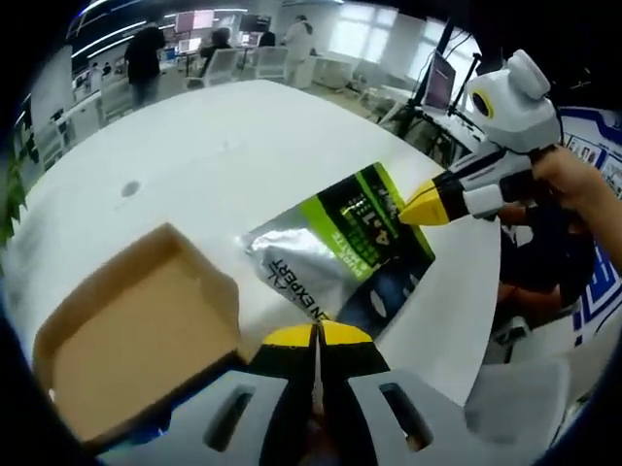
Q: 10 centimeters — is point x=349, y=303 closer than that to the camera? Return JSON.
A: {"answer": false}
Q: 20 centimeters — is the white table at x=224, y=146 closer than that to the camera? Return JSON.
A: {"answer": false}
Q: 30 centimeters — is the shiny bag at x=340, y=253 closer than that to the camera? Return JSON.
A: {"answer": true}
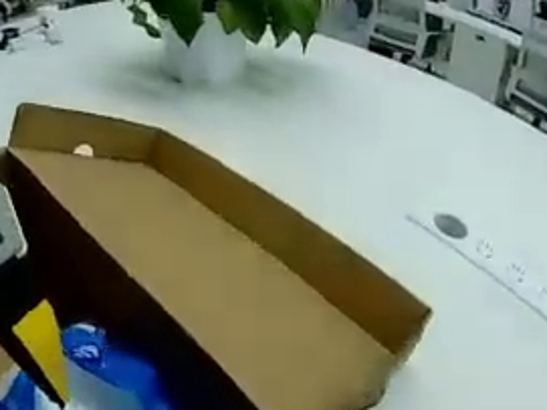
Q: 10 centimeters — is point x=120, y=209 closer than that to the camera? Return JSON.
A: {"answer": false}
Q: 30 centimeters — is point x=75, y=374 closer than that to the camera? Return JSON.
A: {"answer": true}
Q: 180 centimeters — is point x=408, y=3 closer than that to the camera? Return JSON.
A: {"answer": false}
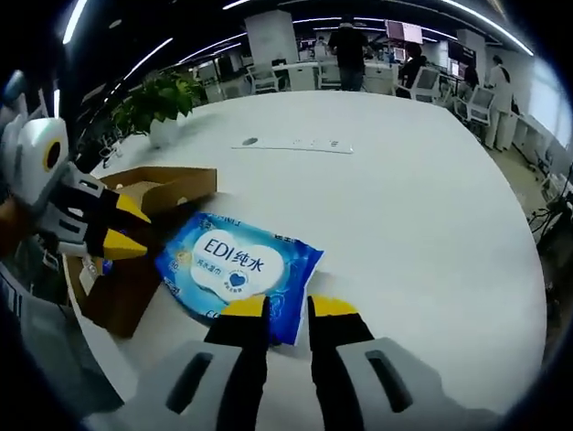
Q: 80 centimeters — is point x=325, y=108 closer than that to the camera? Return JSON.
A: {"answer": true}
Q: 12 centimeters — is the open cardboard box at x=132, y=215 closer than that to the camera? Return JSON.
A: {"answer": false}
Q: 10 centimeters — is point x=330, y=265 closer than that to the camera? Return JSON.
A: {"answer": false}
